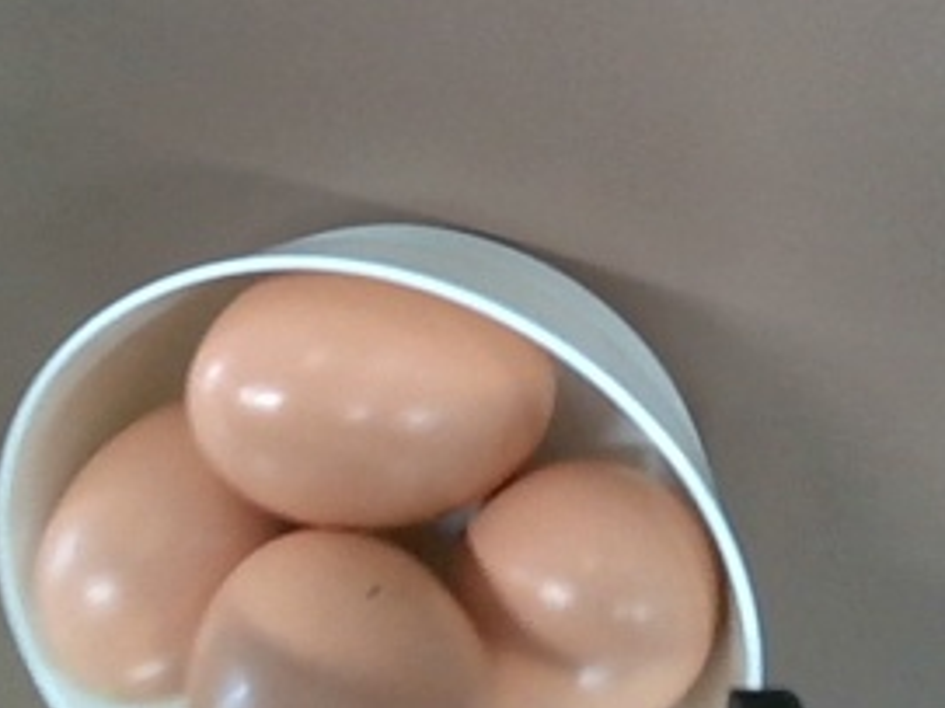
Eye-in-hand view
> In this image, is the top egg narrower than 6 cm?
yes
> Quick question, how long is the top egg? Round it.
5 cm
